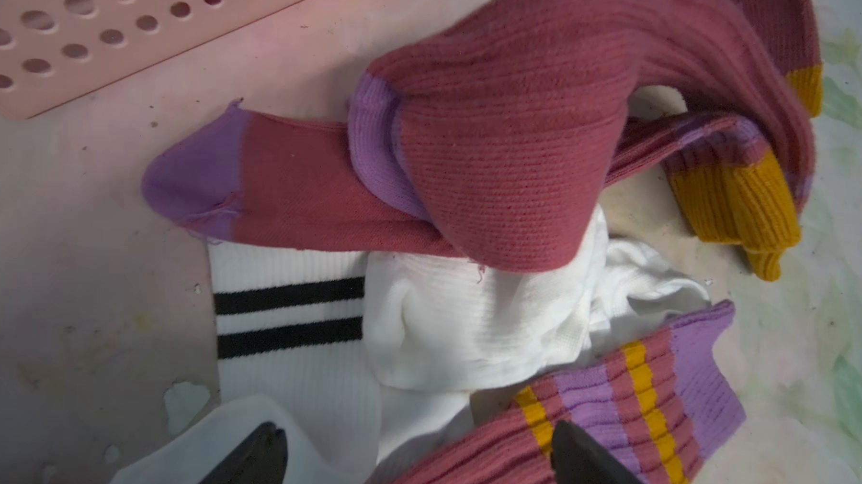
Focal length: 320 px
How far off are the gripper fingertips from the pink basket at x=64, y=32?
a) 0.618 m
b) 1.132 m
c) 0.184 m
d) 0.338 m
c)
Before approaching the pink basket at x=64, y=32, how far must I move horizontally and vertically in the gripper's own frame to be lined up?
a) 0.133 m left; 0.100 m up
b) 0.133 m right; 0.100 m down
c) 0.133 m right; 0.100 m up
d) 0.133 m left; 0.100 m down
a)
